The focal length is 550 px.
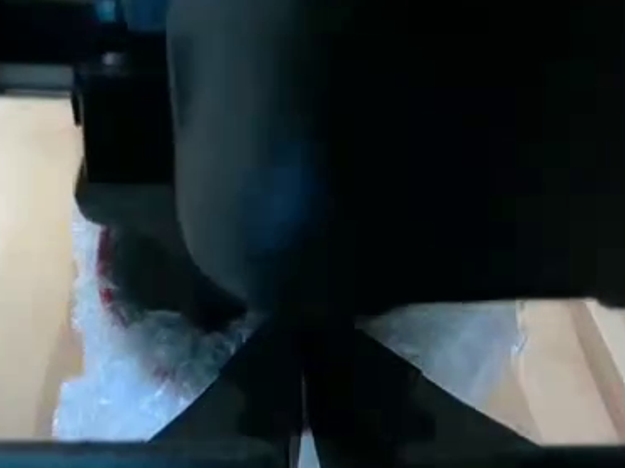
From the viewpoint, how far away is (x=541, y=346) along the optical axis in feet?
0.799

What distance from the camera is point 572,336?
0.250 m

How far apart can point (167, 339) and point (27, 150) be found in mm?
179

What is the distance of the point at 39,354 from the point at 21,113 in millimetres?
141

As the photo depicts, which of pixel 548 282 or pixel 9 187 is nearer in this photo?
pixel 548 282

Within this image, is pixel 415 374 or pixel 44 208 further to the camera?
pixel 44 208

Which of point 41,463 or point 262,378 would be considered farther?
point 262,378

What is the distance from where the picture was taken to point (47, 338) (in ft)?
0.668

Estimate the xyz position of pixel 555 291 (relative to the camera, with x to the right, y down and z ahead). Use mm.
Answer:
(24, 6, 57)

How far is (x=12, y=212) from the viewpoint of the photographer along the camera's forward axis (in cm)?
23.4

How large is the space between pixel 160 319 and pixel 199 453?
3.93 inches

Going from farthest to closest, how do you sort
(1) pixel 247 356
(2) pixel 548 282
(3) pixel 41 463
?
(1) pixel 247 356
(2) pixel 548 282
(3) pixel 41 463

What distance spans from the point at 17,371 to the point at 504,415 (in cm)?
18.9

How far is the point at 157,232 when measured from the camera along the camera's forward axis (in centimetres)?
11.0

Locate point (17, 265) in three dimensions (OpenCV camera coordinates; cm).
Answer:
(-12.6, 1.4, 21.9)

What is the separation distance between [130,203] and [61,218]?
0.153 metres

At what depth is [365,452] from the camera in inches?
2.69

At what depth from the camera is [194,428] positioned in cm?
5.8

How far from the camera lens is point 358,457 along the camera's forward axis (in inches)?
2.81

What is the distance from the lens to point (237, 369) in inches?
2.90

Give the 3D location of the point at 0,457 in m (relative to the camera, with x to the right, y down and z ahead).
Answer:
(-0.019, 0.014, 0.032)

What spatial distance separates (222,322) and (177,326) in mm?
12

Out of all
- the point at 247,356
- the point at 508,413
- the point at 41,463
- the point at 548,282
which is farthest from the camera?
the point at 508,413
